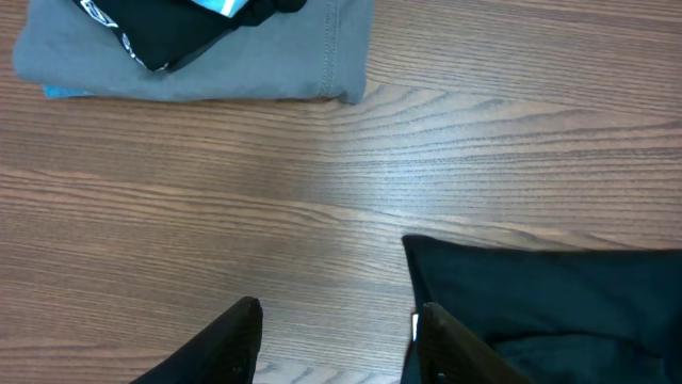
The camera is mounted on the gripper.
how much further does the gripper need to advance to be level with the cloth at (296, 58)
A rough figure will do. Around 0.23 meters to go.
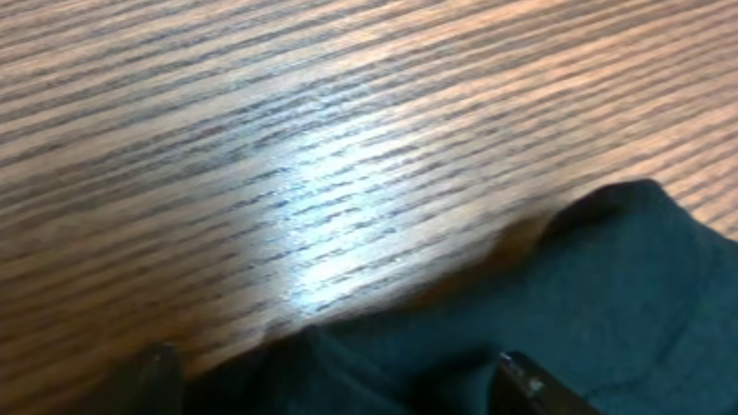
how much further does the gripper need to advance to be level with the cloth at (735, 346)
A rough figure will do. Around 0.03 meters to go.
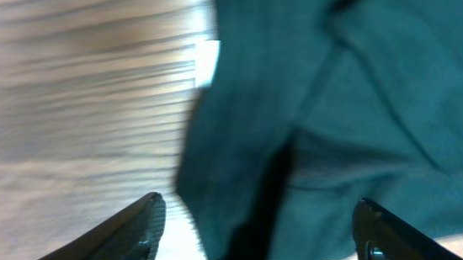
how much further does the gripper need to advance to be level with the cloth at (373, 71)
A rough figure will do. Around 0.10 meters to go.
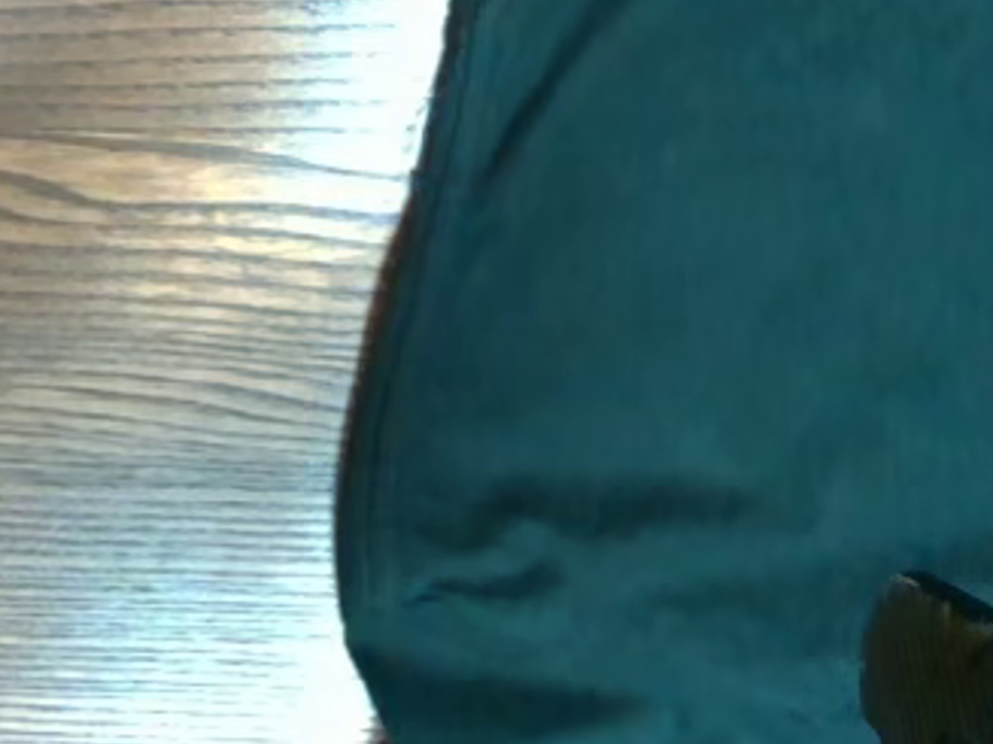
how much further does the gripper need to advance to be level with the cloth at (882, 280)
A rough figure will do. Around 0.14 meters to go.
